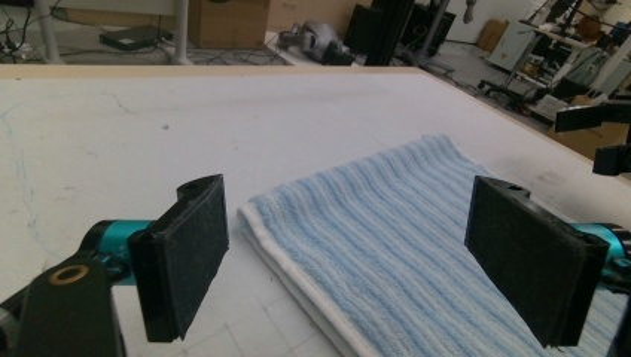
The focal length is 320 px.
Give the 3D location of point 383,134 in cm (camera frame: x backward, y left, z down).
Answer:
(-35.6, -7.4, -4.8)

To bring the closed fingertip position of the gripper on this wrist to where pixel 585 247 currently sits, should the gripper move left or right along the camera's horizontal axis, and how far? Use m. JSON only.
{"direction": "right", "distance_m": 0.041}

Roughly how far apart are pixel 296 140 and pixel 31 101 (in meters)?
0.20

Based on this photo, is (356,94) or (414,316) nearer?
(414,316)

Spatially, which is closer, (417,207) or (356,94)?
(417,207)

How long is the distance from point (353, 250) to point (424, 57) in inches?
149.51

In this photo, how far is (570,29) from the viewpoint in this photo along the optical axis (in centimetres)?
319.4

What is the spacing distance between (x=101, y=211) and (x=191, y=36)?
236.1 centimetres

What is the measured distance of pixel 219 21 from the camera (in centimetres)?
215.9

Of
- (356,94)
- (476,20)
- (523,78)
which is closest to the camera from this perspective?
(356,94)

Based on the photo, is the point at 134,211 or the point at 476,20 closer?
the point at 134,211

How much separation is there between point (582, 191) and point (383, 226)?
1.013ft

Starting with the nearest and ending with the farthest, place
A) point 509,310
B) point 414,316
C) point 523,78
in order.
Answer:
point 414,316, point 509,310, point 523,78

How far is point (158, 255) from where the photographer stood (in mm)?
64

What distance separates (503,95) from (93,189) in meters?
3.89

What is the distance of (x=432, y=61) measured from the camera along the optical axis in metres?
3.49

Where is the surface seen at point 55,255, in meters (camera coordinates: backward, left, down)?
(-0.152, 0.123, 0.036)

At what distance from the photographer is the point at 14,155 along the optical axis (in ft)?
0.64

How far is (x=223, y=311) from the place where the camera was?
0.15 meters

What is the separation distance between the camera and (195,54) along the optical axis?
2.08 metres

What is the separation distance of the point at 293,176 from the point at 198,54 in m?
2.14

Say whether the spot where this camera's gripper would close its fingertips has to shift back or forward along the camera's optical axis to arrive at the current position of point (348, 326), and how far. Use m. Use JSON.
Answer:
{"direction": "forward", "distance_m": 0.050}

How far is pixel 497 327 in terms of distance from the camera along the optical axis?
0.614ft

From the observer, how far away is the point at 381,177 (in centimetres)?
27.2

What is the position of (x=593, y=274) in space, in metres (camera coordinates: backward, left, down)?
(-0.061, -0.053, 0.018)

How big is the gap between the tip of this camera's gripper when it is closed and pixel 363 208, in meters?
0.13

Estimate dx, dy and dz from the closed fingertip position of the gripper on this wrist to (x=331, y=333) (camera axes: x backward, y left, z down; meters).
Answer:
(-0.045, 0.002, 0.069)
